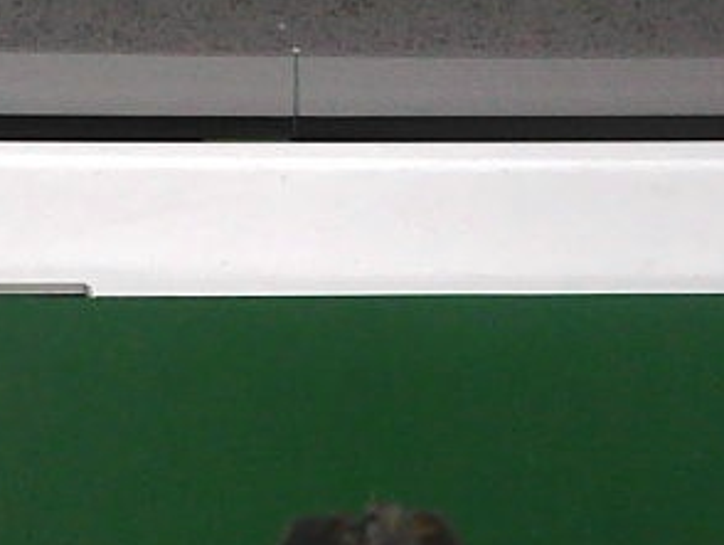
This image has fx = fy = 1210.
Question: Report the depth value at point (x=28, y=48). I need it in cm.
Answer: 55.4 centimetres

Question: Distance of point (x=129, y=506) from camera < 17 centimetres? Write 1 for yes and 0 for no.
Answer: 0

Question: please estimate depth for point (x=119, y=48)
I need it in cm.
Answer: 55.5 centimetres

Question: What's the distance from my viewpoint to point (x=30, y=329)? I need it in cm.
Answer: 42.7 centimetres

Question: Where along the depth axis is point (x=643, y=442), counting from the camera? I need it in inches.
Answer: 15.9 inches

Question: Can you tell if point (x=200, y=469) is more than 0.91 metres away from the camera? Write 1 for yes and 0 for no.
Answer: 0

